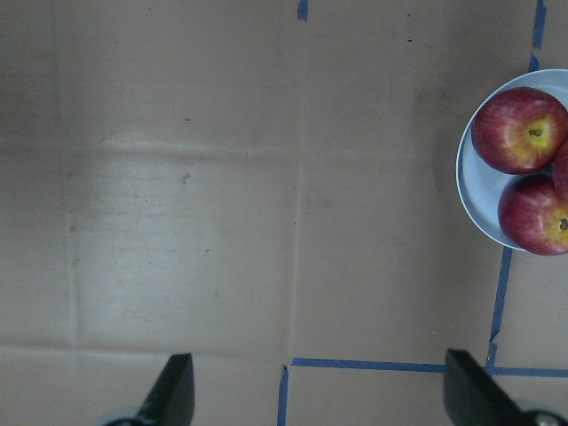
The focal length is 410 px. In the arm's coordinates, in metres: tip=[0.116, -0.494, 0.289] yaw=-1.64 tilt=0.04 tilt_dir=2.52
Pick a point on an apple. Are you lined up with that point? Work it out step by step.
Apple: pixel (519, 129)
Where the gripper would land: (303, 232)
Gap right in the picture ≈ 0.186 m
Gap up in the picture ≈ 0.103 m
Picture right, in the arm's axes = (cos(yaw), sin(yaw)) = (cos(-1.64), sin(-1.64)) = (-0.069, -0.998)
Picture up, in the arm's axes = (-sin(yaw), cos(yaw)) = (0.998, -0.069)
Move = gap right × picture right + gap up × picture up = 0.186 × (-0.069, -0.998) + 0.103 × (0.998, -0.069) = (0.090, -0.193) m
Target = tip + move = (0.116, -0.494) + (0.090, -0.193) = (0.206, -0.687) m
Distance to move = √(0.090² + (-0.193)²) = 0.213 m
Lined up (within 0.02 m)? 0.213 ≥ 0.02, so no
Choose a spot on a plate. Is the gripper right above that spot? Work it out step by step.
Plate: pixel (482, 184)
Where the gripper would land: (303, 232)
Gap right in the picture ≈ 0.187 m
Gap up in the picture ≈ 0.051 m
Picture right, in the arm's axes = (cos(yaw), sin(yaw)) = (cos(-1.64), sin(-1.64)) = (-0.069, -0.998)
Picture up, in the arm's axes = (-sin(yaw), cos(yaw)) = (0.998, -0.069)
Move = gap right × picture right + gap up × picture up = 0.187 × (-0.069, -0.998) + 0.051 × (0.998, -0.069) = (0.038, -0.190) m
Target = tip + move = (0.116, -0.494) + (0.038, -0.190) = (0.154, -0.684) m
Distance to move = √(0.038² + (-0.190)²) = 0.194 m
Lined up (within 0.02 m)? 0.194 ≥ 0.02, so no
